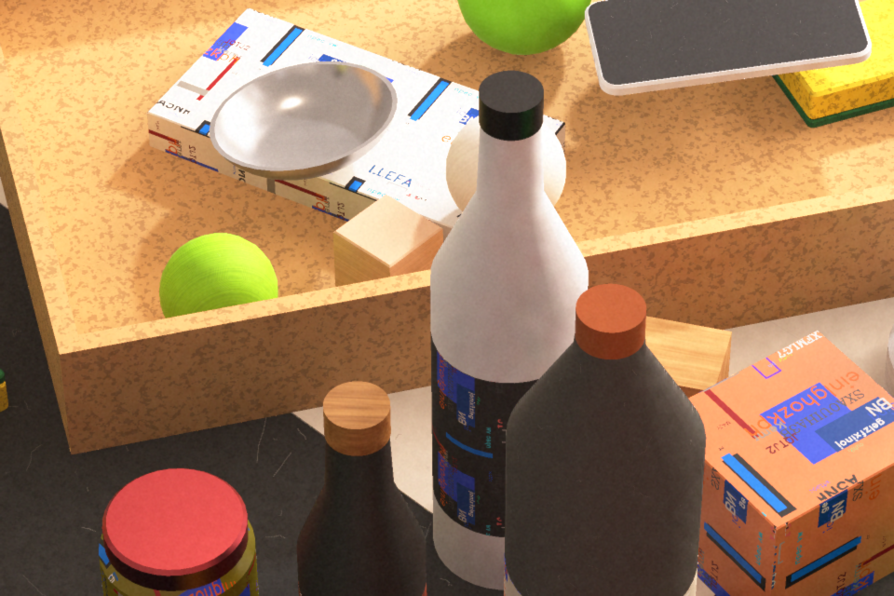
Prompt: Give an estimate of the distance between the cube at (385, 243) and the bottle at (359, 507). Report lengths in m. Roughly is fine. Number only.
Response: 0.3

Prompt: How long would a straight line from the phone at (719, 40) to the spot at (72, 369) be? Report lengths in m. Roughly is fine. Number only.
Response: 0.4

Prompt: If I'm looking through this camera, how far away is the bottle at (359, 507)? Report lengths in m. Roughly is fine. Number only.
Response: 1.5

Prompt: What's the length of the vector from the spot at (40, 391) to the spot at (765, 101)? Report lengths in m. Roughly is fine. Number only.
Response: 0.5

Prompt: So how far away from us is the phone at (719, 40) in this picture? Report lengths in m. Roughly is fine. Number only.
Response: 1.9

Prompt: what depth is the cube at (385, 243) at
Report lengths in m. Roughly is fine. Number only.
Response: 1.9

Prompt: Please tell me the depth of the spot at (165, 570) as seen from the camera. Report lengths in m. Roughly is fine. Number only.
Response: 1.6

Prompt: the camera and the spot at (765, 101) less than 2.7 m apart?
Response: Yes.

